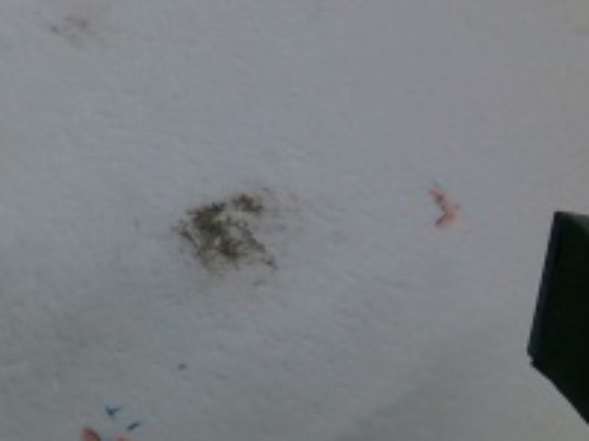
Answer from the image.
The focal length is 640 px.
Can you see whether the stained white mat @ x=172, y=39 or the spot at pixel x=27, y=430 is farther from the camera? The stained white mat @ x=172, y=39
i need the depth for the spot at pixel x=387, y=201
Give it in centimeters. About 16.4cm
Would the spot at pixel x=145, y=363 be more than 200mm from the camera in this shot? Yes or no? No
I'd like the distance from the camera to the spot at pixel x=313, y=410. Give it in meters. About 0.133m
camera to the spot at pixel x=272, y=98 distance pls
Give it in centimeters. About 17.2cm
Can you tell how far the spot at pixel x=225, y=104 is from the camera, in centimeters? About 16.7cm
